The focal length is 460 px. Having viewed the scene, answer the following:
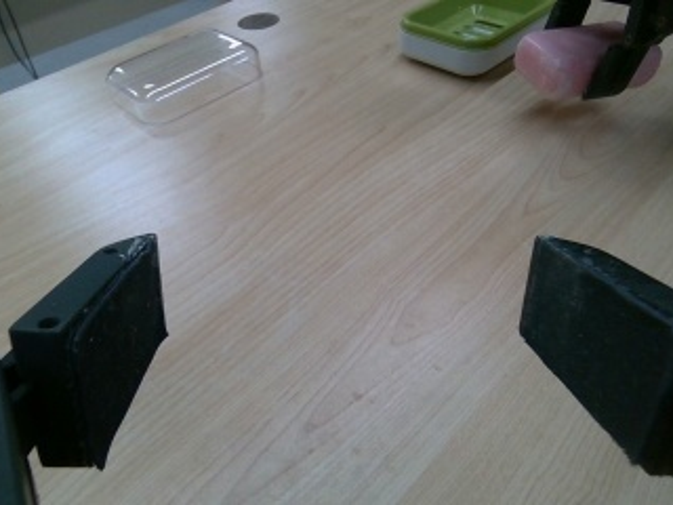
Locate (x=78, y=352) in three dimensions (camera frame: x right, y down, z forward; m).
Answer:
(-0.038, 0.015, 0.065)

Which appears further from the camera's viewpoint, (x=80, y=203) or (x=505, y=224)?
(x=80, y=203)

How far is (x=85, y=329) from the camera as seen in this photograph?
66mm

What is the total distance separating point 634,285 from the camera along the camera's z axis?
83 millimetres

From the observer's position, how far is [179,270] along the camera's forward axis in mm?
277

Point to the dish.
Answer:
(470, 28)

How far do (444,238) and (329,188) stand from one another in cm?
8.8

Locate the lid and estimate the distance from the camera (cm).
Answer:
[186,72], 41.0 cm

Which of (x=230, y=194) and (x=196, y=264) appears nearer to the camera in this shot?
(x=196, y=264)

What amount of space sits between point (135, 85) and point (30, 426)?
0.40m

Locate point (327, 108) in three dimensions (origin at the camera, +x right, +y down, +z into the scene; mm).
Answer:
(-9, -123, 390)

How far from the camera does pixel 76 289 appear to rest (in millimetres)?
73

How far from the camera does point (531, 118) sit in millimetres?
364

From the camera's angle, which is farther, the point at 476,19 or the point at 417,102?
the point at 476,19

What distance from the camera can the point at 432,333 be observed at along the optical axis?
0.794ft

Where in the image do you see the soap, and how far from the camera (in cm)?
(568, 55), 31.9 cm

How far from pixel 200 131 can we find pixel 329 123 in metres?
0.11

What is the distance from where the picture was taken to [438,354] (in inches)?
9.21

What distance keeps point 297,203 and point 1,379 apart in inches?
10.22

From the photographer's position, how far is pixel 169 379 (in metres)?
0.23
